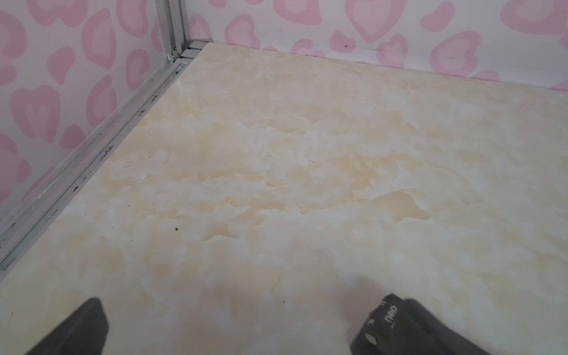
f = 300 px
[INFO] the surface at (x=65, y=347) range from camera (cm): 7
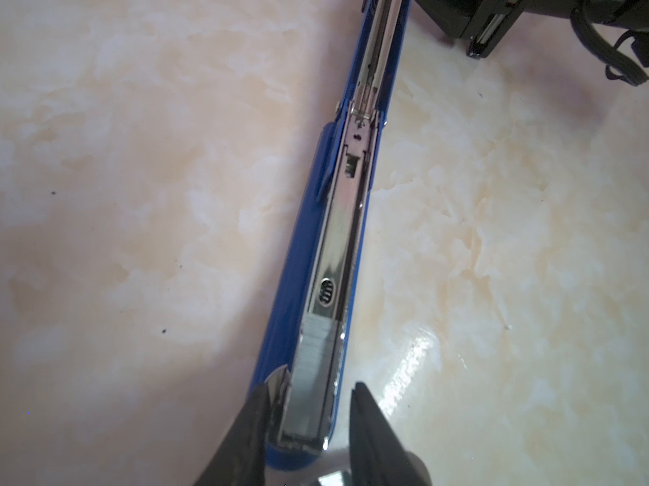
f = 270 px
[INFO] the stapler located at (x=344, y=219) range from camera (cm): 12
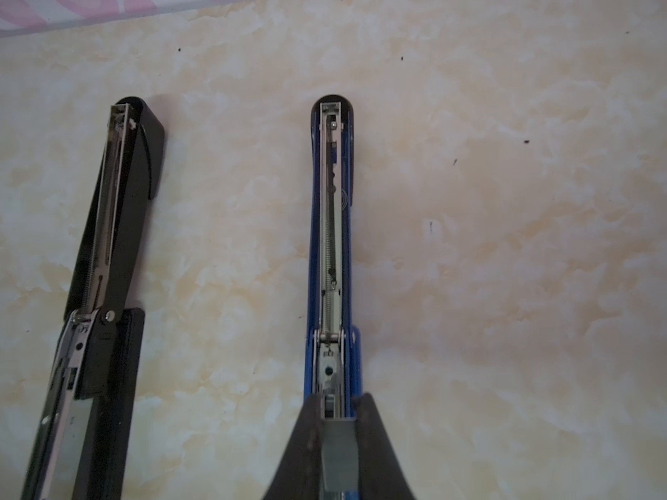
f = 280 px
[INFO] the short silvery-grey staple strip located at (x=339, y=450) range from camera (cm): 9
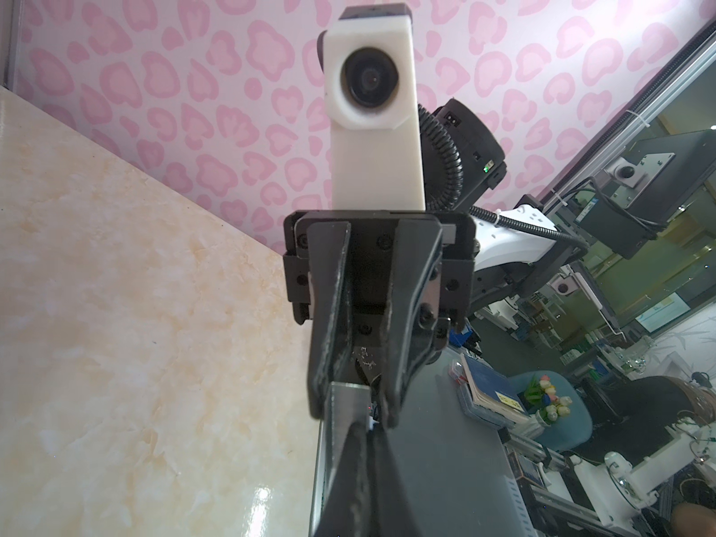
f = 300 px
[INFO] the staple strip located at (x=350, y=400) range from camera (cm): 9
